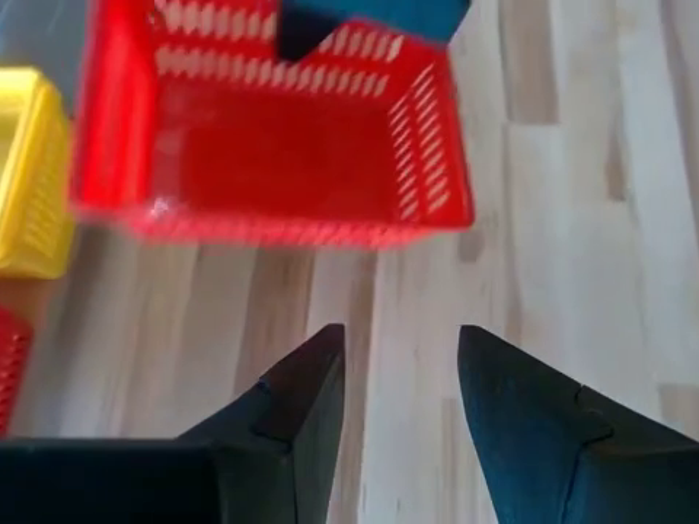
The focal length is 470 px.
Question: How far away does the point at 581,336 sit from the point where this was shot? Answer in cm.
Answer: 30.0 centimeters.

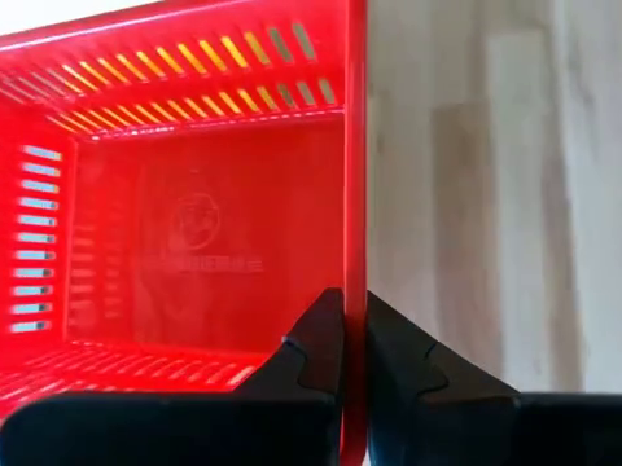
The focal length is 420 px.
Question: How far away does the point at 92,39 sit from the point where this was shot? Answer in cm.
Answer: 14.8 centimeters.

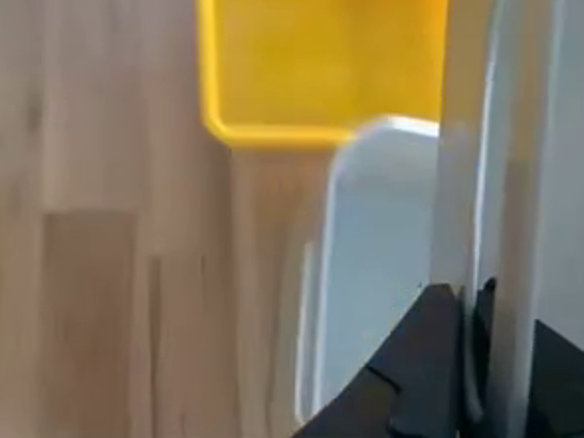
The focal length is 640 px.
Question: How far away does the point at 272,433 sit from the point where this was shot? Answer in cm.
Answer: 31.6 centimeters.

